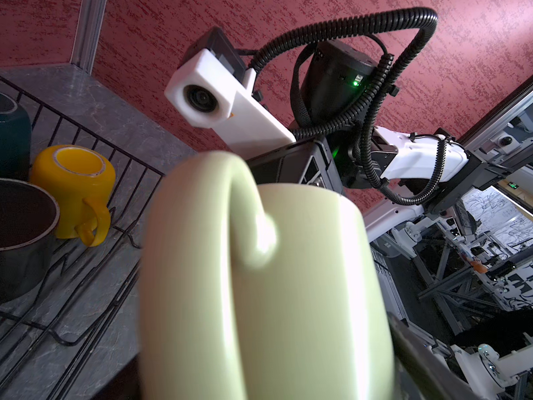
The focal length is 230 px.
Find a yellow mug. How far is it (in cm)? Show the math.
Position in the image: (75, 187)
Endpoints: (66, 239), (76, 145)
Apparent size = sqrt((76 - 66)**2 + (239 - 145)**2) = 95 px
Actual size ~ 11.9 cm
Distance from the camera = focal length * actual size / apparent size = 230 * 11.9 / 95 = 28.8 cm
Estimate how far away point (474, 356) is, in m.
0.82
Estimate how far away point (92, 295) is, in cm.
31.1
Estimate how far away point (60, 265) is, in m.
0.31
